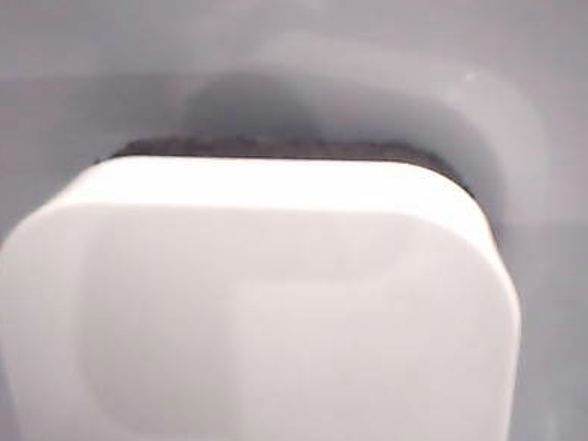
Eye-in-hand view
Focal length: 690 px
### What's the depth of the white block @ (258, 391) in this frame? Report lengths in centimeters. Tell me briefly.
The white block @ (258, 391) has a depth from the camera of 8.0cm.

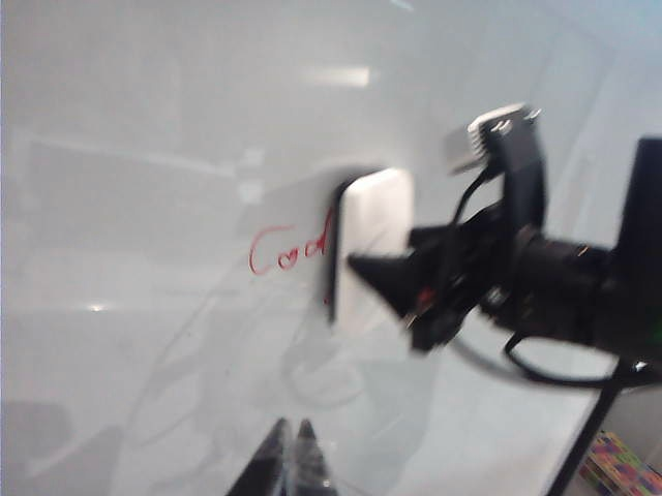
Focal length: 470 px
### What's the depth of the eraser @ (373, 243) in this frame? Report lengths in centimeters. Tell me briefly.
The eraser @ (373, 243) has a depth from the camera of 35.4cm.

